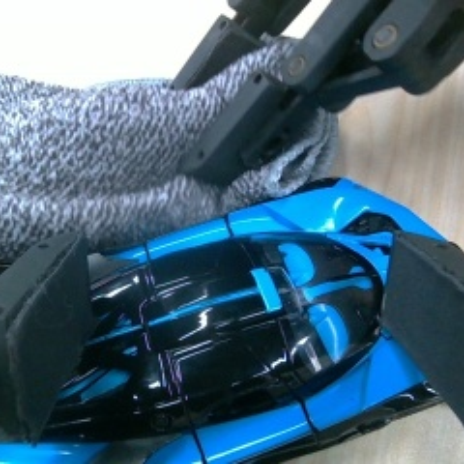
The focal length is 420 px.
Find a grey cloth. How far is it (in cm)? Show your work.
Position in the image: (51, 159)
Edges: (73, 89), (113, 245)
Span in pixels = √((113 - 73)² + (245 - 89)²) = 161 px
True span ≈ 4.8 cm
Depth = focal length · true span / span in pixels = 420 · 4.8 / 161 = 12.5 cm
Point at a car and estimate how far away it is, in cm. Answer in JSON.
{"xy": [244, 366], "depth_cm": 9.2}
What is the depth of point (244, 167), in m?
0.128
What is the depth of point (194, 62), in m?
0.135
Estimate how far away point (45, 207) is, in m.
0.115
